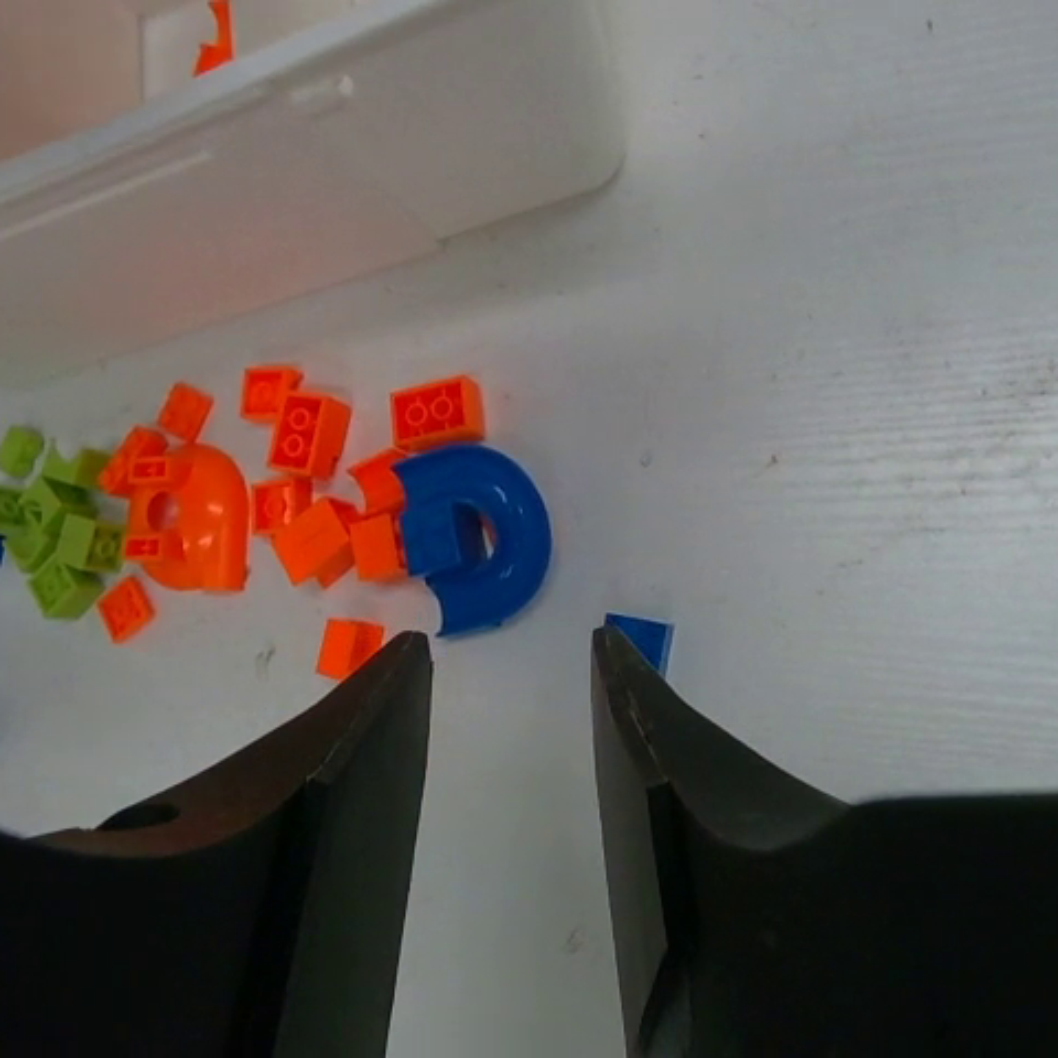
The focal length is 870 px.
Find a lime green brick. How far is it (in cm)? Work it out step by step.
Location: (62, 589)
Endpoints: (32, 579), (91, 604)
Size in the image = √((91 − 32)² + (604 − 579)²) = 64 px
True size ≈ 2.2 cm
Distance from the camera = focal length × true size ÷ size in the image = 870 × 2.2 ÷ 64 = 29.9 cm
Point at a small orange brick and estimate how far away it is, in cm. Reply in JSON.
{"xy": [351, 640], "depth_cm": 23.7}
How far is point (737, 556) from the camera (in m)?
0.216
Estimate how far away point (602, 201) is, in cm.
24.2
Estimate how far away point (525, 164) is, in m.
0.220
